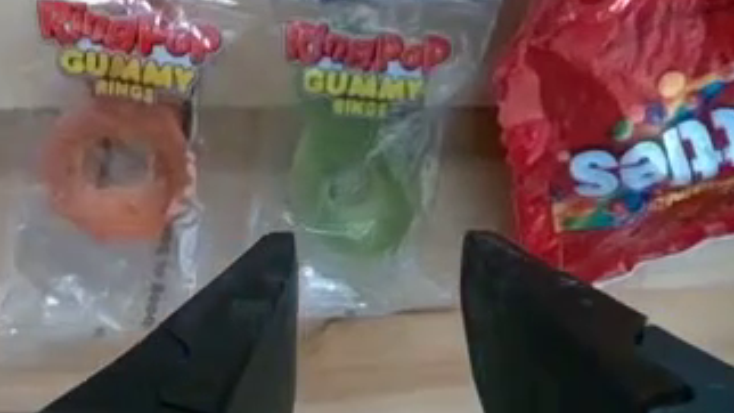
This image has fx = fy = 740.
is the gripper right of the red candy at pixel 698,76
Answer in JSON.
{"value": false}
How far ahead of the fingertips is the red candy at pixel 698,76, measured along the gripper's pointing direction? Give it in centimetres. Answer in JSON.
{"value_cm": 3.6}
